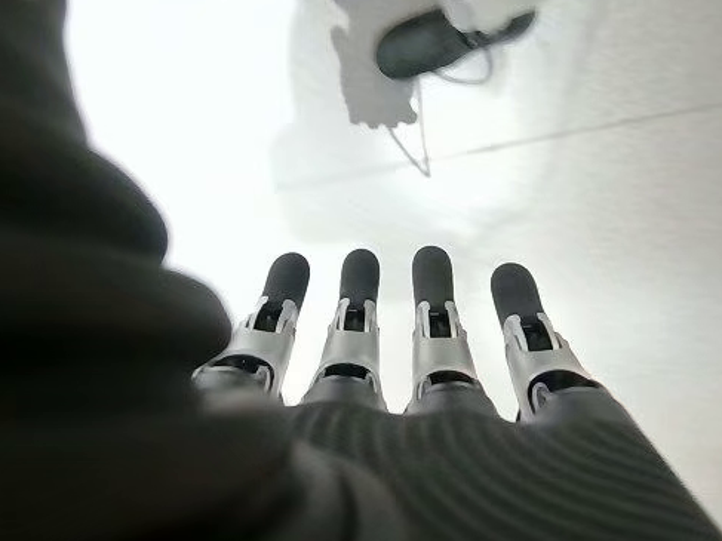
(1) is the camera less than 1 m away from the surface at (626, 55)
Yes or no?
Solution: yes
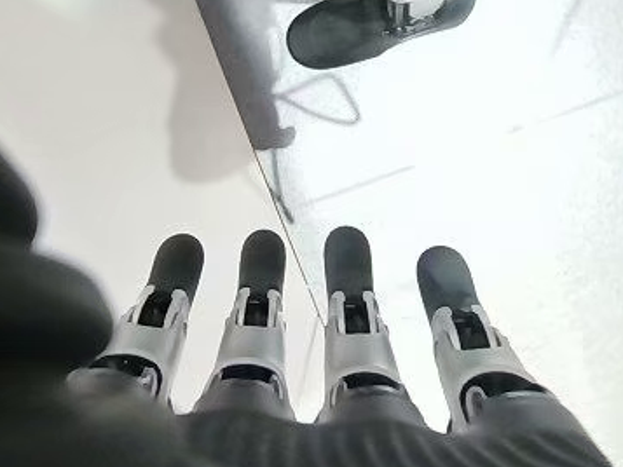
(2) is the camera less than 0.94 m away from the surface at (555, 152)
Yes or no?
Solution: yes
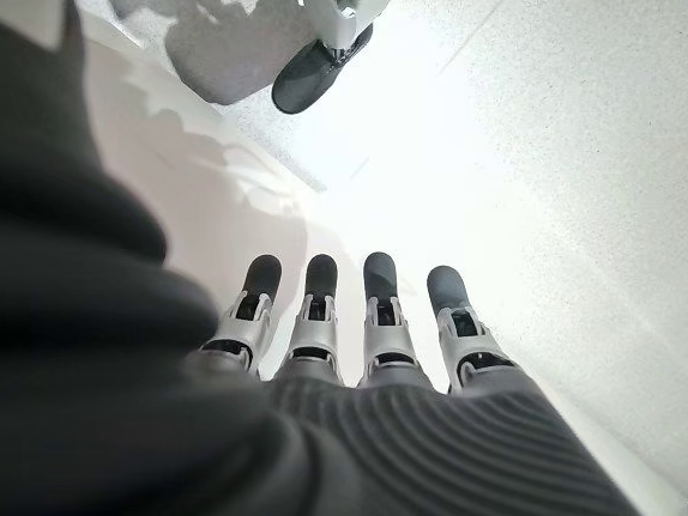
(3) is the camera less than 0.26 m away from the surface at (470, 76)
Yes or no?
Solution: no
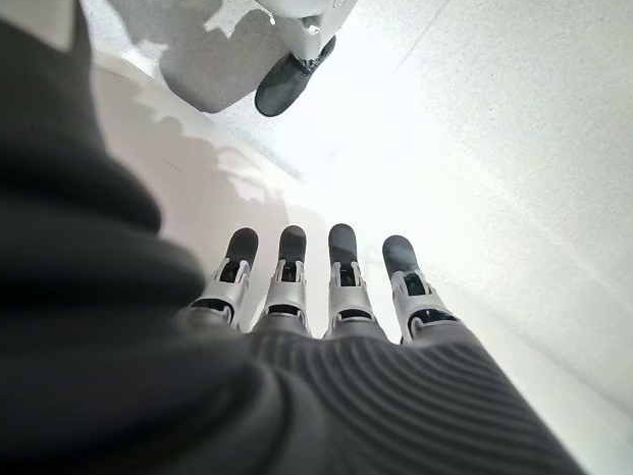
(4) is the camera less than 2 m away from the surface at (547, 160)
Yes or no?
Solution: yes
